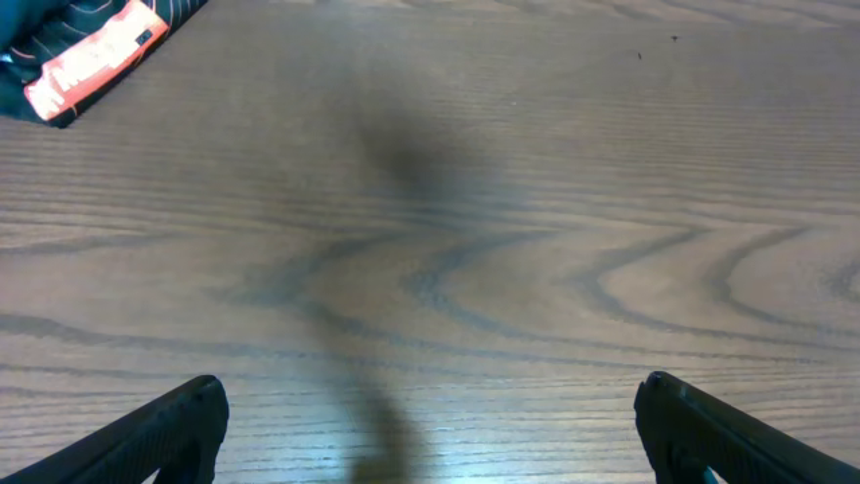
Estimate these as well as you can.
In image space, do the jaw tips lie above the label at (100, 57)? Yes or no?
no
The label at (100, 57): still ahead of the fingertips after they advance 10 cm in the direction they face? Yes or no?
yes
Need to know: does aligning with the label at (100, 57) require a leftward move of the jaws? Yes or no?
yes
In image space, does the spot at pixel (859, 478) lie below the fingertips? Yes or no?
yes
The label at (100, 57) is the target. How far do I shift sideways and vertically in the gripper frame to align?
21.8 cm left, 5.7 cm up
